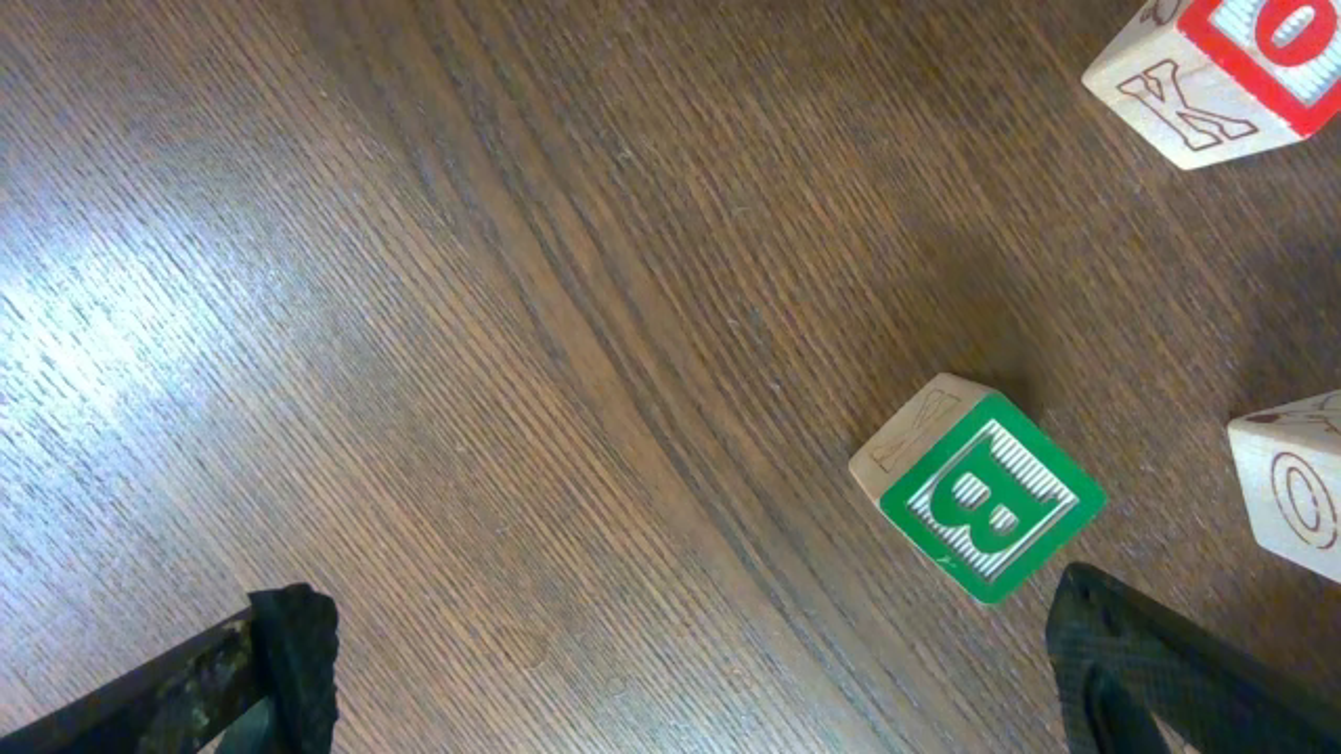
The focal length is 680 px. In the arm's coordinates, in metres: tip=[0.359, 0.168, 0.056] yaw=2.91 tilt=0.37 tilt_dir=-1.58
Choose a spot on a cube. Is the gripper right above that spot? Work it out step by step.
Cube: pixel (1283, 438)
Going straight down, the gripper lands at: (693, 497)
Offset right in the image ≈ 0.120 m
Offset up in the image ≈ 0.019 m
Image right, in the arm's axes = (cos(yaw), sin(yaw)) = (cos(2.91), sin(2.91)) = (-0.973, 0.230)
Image up, in the arm's axes = (-sin(yaw), cos(yaw)) = (-0.230, -0.973)
Move = offset right · image right + offset up · image up = 0.120 · (-0.973, 0.230) + 0.019 · (-0.230, -0.973) = (-0.121, 0.009) m
New position = tip + move = (0.359, 0.168) + (-0.121, 0.009) = (0.238, 0.177) m
Length of the move = √((-0.121)² + 0.009²) = 0.121 m
Lined up (within 0.02 m)? 0.121 ≥ 0.02, so no
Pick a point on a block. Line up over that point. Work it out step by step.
Block: pixel (1218, 72)
Going straight down, the gripper lands at: (693, 497)
Offset right in the image ≈ 0.093 m
Offset up in the image ≈ 0.086 m
Image right, in the arm's axes = (cos(yaw), sin(yaw)) = (cos(2.91), sin(2.91)) = (-0.973, 0.230)
Image up, in the arm's axes = (-sin(yaw), cos(yaw)) = (-0.230, -0.973)
Move = offset right · image right + offset up · image up = 0.093 · (-0.973, 0.230) + 0.086 · (-0.230, -0.973) = (-0.110, -0.062) m
New position = tip + move = (0.359, 0.168) + (-0.110, -0.062) = (0.249, 0.106) m
Length of the move = √((-0.110)² + (-0.062)²) = 0.126 m
Lined up before moving (within 0.02 m)? 0.126 ≥ 0.02, so no
